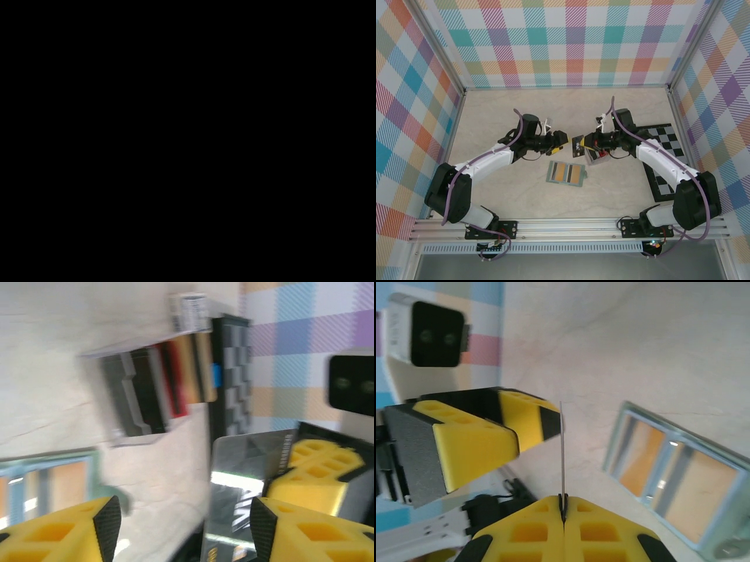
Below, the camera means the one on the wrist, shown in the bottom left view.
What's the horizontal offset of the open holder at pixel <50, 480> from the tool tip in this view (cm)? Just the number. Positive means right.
-11.7
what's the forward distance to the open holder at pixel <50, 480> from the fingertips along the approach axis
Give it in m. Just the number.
0.088
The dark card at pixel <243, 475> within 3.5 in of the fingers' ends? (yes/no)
yes
